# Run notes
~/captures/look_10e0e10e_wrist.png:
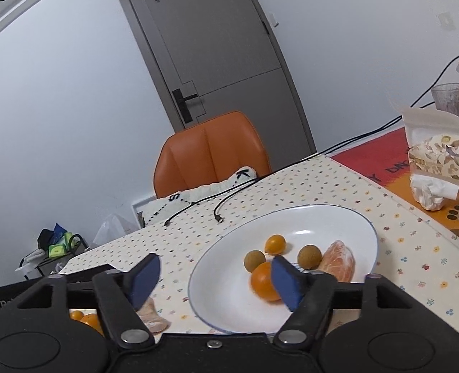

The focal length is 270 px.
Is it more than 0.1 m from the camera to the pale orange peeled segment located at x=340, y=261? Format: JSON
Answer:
{"answer": true}
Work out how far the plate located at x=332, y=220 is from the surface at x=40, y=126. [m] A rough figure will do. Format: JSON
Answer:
{"answer_m": 2.0}
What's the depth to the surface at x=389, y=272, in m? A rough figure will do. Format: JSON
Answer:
{"answer_m": 0.2}
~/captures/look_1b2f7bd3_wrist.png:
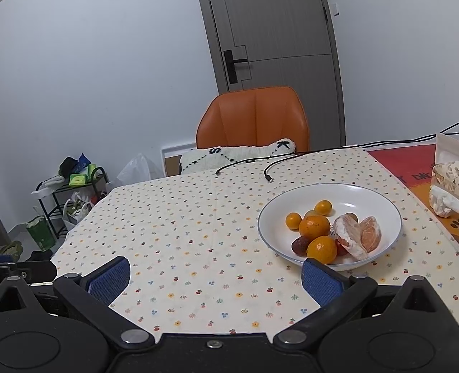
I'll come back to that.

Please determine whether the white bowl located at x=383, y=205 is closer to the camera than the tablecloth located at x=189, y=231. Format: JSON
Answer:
{"answer": true}
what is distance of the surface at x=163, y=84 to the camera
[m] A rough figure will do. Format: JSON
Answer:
{"answer_m": 1.7}
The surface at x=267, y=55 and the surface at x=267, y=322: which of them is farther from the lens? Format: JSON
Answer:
{"answer": "surface at x=267, y=55"}
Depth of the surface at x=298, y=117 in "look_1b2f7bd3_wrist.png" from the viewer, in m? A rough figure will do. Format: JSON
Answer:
{"answer_m": 0.9}
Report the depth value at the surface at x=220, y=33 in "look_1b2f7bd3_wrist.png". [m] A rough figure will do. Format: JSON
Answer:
{"answer_m": 1.6}
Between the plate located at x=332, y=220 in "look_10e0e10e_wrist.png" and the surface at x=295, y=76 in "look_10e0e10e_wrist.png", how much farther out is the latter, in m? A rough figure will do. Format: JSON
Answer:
{"answer_m": 1.4}
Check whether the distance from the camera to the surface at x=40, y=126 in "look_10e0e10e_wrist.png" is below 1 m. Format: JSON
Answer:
{"answer": false}
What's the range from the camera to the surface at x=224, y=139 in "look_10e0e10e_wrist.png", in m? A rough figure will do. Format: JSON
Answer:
{"answer_m": 1.0}
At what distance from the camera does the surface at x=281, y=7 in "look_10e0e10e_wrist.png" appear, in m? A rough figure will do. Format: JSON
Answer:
{"answer_m": 1.3}
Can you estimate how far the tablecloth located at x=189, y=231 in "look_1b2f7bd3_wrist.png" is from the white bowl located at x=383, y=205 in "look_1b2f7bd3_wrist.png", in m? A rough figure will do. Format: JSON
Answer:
{"answer_m": 0.3}
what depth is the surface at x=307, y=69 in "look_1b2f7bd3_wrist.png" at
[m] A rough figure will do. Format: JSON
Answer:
{"answer_m": 1.7}
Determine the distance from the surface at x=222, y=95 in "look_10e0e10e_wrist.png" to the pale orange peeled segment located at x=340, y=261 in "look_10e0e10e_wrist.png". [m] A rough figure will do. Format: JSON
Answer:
{"answer_m": 1.6}
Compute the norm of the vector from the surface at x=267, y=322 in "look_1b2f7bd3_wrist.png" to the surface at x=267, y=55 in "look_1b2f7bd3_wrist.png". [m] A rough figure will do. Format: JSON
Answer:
{"answer_m": 1.7}
